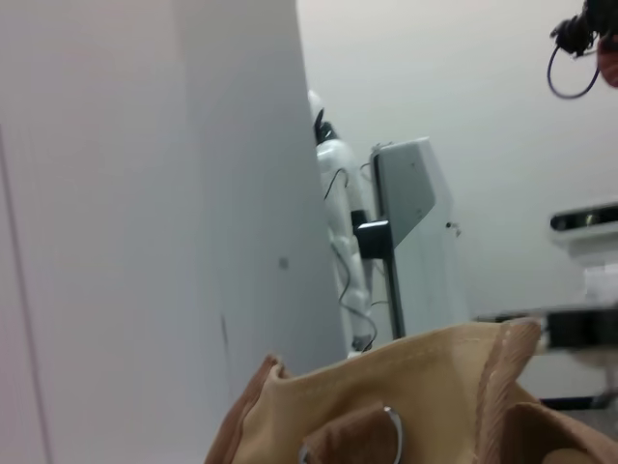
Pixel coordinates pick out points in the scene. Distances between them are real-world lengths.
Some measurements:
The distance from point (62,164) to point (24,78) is nine centimetres.
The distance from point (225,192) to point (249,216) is seven centimetres.
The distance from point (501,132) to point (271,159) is one hundred seventy-two centimetres.
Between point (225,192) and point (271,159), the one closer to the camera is point (225,192).
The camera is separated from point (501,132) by two hundred fifty centimetres.
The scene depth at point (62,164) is sixty-four centimetres.
